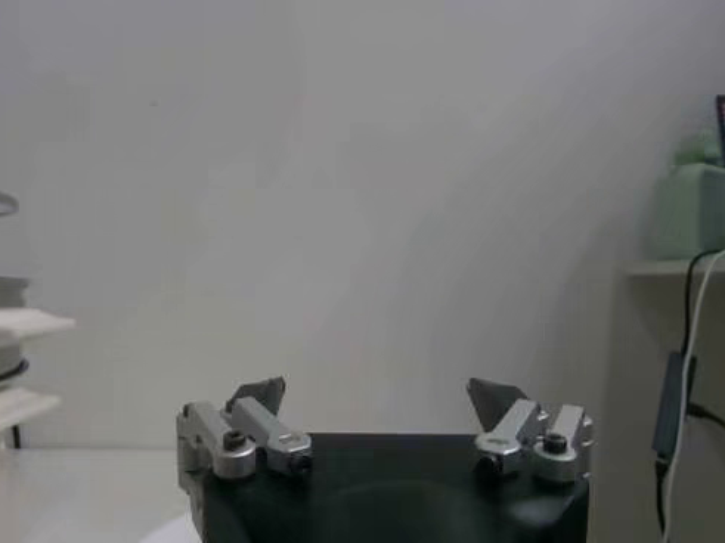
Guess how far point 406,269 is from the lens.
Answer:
70.1 centimetres.
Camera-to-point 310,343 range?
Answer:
It's roughly 68.1 centimetres from the lens.
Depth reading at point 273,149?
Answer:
About 67.8 centimetres from the camera.
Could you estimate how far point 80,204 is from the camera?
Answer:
Its depth is about 64.1 centimetres.
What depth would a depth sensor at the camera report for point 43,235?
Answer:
About 63.3 centimetres from the camera.
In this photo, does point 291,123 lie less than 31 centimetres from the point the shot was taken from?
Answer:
nope
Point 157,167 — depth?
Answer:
Looks like 65.7 centimetres.
